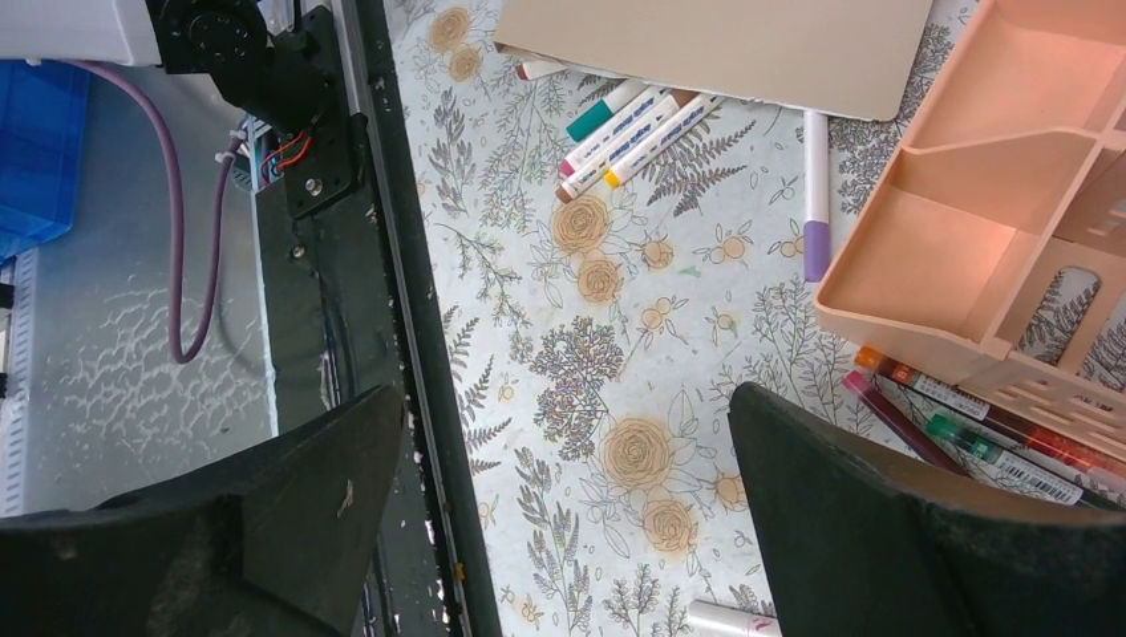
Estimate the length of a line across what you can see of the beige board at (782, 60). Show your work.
Physical span: about 19.5 cm
Edge pixels: (559, 60), (912, 60)
Span in pixels = 912 - 559 = 353 px
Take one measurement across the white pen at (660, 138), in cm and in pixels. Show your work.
Physical span: about 8.0 cm
Edge pixels: (607, 182), (713, 95)
Span in pixels = sqrt((713 - 607)^2 + (182 - 95)^2) = 137 px
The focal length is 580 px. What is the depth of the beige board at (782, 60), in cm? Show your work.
Distance = focal length * physical span / span in pixels = 580 * 19.5 / 353 = 32.0 cm
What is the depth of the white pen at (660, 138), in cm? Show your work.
Distance = focal length * physical span / span in pixels = 580 * 8.0 / 137 = 33.9 cm
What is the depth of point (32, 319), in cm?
61.5
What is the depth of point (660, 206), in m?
0.347
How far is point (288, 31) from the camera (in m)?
0.523
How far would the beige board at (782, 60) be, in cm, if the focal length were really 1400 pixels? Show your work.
Distance = focal length * physical span / span in pixels = 1400 * 19.5 / 353 = 77.3 cm
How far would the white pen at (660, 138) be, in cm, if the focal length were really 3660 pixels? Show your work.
Distance = focal length * physical span / span in pixels = 3660 * 8.0 / 137 = 213.7 cm
